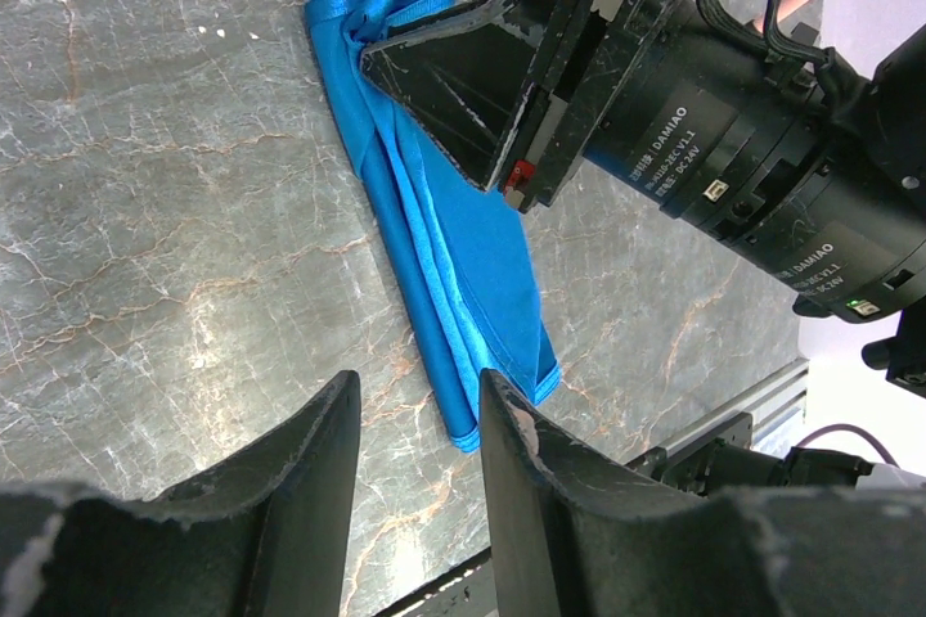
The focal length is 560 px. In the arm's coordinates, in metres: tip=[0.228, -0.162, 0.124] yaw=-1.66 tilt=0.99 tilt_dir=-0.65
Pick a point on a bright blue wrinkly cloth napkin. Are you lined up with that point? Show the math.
Bright blue wrinkly cloth napkin: at (450, 228)
Where the gripper would land if lowered vertically: (249, 333)
Offset right in the picture ≈ 0.105 m
Offset up in the picture ≈ 0.047 m
Picture right, in the arm's axes = (cos(yaw), sin(yaw)) = (cos(-1.66), sin(-1.66)) = (-0.089, -0.996)
Picture up, in the arm's axes = (-sin(yaw), cos(yaw)) = (0.996, -0.089)
Move = offset right × picture right + offset up × picture up = 0.105 × (-0.089, -0.996) + 0.047 × (0.996, -0.089) = (0.037, -0.109) m
Target = tip + move = (0.228, -0.162) + (0.037, -0.109) = (0.265, -0.271) m
Distance to move = √(0.037² + (-0.109)²) = 0.115 m
Lined up (within 0.02 m)? 0.115 ≥ 0.02, so no
